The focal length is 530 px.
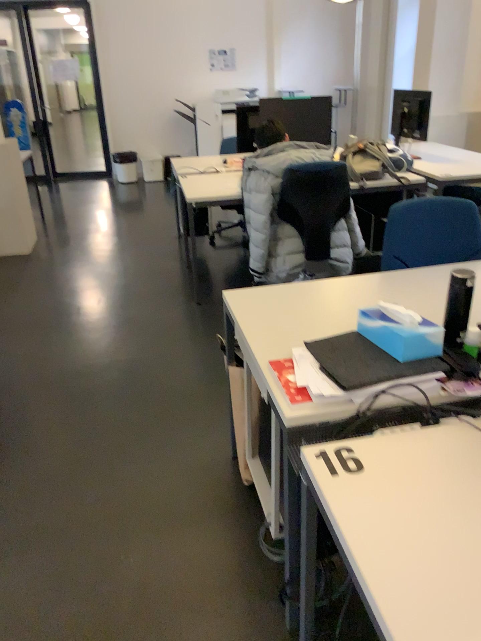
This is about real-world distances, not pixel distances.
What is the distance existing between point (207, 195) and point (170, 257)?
3.57 feet

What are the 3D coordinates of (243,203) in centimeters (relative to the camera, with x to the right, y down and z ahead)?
(2, -67, 325)

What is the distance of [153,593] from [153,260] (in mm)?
3161

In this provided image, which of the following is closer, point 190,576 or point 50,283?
point 190,576

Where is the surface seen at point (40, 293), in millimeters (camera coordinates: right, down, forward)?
(-1487, -153, 3977)

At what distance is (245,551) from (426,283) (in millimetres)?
1108

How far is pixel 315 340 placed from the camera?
1459mm

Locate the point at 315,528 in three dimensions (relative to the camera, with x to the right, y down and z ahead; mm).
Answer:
(173, 489, 1213)

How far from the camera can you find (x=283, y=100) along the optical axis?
394 cm

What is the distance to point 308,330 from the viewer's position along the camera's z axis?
158 cm

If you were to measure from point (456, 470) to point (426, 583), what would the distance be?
28 centimetres

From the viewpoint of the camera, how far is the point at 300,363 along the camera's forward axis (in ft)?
4.47

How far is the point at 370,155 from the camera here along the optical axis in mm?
3703

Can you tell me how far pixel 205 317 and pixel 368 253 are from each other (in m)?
1.20

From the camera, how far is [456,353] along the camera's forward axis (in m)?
1.30

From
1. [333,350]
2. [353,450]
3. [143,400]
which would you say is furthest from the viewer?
[143,400]

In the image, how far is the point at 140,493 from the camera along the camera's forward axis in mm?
2021

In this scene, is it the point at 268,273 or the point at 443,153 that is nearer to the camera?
the point at 268,273

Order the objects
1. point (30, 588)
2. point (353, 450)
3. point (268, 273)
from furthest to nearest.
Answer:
1. point (268, 273)
2. point (30, 588)
3. point (353, 450)

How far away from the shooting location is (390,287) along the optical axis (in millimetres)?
1838

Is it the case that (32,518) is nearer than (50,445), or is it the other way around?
(32,518)

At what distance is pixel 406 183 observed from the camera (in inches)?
148

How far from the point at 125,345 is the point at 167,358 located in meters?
0.32
